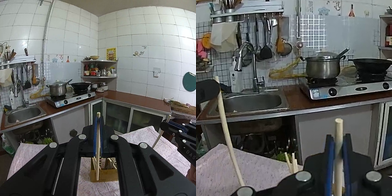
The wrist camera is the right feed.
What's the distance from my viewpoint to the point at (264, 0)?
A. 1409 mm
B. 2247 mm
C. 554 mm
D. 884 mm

A. 1409 mm

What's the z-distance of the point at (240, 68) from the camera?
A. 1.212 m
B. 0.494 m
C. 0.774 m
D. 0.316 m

A. 1.212 m

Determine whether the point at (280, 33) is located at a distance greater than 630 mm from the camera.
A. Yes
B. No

A. Yes

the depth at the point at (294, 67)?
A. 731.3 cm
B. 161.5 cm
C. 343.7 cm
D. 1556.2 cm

B. 161.5 cm

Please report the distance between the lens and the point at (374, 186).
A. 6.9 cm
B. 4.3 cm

A. 6.9 cm

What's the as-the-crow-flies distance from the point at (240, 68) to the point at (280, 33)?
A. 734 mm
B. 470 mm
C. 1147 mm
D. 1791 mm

B. 470 mm

